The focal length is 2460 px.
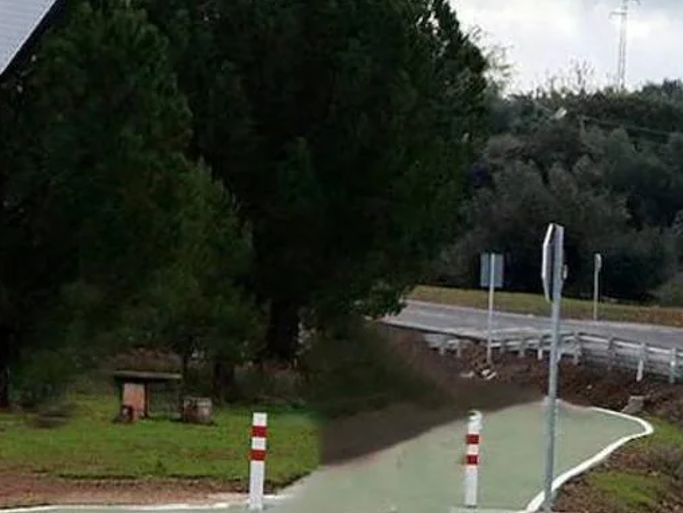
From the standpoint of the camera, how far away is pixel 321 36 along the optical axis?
49.9 metres

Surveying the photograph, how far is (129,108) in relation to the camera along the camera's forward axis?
37707 millimetres

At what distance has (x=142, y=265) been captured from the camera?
124ft

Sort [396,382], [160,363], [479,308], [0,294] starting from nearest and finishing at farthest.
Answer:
[396,382], [0,294], [160,363], [479,308]

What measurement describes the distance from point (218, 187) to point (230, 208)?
31.2 inches

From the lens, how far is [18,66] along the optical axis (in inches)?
300

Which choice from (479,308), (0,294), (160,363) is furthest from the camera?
(479,308)

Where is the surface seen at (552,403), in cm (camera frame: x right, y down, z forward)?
(196, 137, 2288)

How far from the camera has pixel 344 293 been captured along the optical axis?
1882 inches

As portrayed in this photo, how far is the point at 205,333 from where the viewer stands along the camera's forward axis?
43678 millimetres

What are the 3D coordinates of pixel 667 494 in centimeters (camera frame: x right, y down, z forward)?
(449, 328, 3372)

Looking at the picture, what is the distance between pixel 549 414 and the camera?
23528 mm

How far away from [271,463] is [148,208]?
29.3 ft

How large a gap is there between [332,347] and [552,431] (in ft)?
19.4

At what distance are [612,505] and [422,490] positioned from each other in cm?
431

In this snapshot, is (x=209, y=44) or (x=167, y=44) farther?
(x=209, y=44)

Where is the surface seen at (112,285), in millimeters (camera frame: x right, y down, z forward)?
(-3506, 441, 37591)

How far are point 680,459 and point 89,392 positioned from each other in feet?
35.6

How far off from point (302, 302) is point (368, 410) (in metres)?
20.6

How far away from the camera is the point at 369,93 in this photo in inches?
1928

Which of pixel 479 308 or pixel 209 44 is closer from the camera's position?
pixel 209 44

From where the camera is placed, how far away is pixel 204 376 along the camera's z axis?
4517cm

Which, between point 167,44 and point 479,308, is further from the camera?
point 479,308
